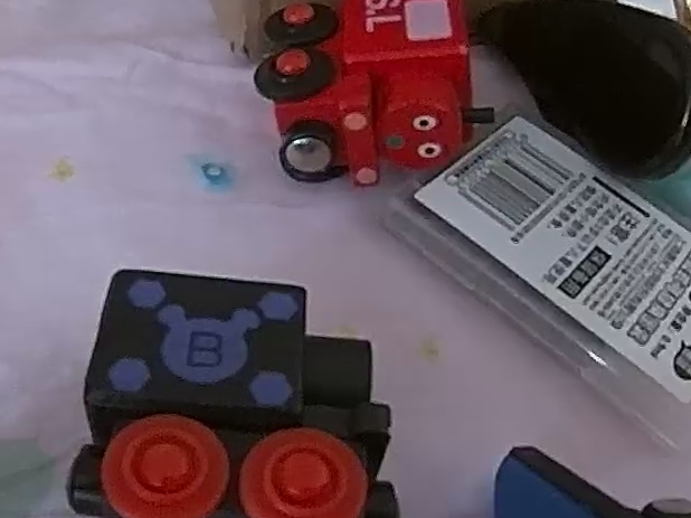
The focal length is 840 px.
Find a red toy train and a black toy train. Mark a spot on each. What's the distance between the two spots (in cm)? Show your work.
Red toy train: at (366, 84), depth ≈ 17.9 cm
Black toy train: at (235, 427), depth ≈ 13.0 cm
Offset in the image plane ≈ 7.1 cm
Depth offset = 17.9 − 13.0 = 4.9 cm
Total distance = √(offset in the image plane² + depth offset²) = √(7.1² + 4.9²) = 8.6 cm
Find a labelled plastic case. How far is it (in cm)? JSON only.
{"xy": [633, 297], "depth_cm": 16.5}
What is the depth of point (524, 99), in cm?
22.0
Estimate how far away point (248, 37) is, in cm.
21.9
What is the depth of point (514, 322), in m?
0.17
